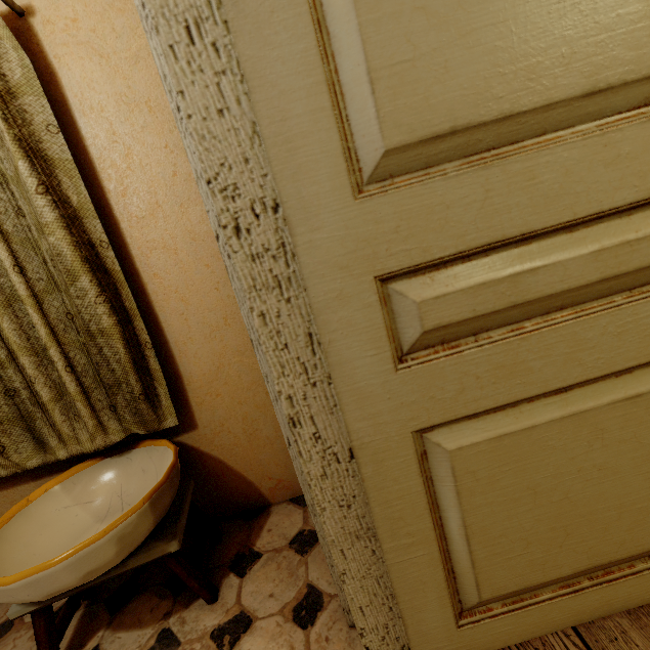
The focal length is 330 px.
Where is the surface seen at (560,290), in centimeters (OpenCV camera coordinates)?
(51, -7, 70)

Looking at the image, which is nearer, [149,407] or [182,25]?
[182,25]

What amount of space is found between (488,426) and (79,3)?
6.56ft

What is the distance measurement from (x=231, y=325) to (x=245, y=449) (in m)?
0.65

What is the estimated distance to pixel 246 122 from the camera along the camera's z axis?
0.62m

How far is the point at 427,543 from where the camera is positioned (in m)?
0.82

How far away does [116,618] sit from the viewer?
4.45ft

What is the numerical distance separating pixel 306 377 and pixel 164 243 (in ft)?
3.51

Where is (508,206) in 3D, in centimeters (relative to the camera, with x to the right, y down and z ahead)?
(37, -24, 66)

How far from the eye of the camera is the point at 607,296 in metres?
0.74

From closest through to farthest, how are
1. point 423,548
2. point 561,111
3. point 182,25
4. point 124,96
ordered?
point 182,25, point 561,111, point 423,548, point 124,96

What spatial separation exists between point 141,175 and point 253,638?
181cm

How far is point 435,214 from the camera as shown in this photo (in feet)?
2.13

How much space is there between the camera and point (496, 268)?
0.69 meters

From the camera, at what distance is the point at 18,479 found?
1.61m

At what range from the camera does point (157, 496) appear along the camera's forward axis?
1188 millimetres

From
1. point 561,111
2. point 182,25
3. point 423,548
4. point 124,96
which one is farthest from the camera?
point 124,96

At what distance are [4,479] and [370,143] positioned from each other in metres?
2.23

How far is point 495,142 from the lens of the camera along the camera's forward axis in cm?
65

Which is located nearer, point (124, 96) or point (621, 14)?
point (621, 14)

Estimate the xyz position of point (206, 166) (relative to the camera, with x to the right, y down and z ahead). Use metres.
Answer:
(-0.23, -0.30, 0.63)

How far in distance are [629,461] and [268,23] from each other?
123 cm

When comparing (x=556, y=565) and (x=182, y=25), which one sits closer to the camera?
(x=182, y=25)
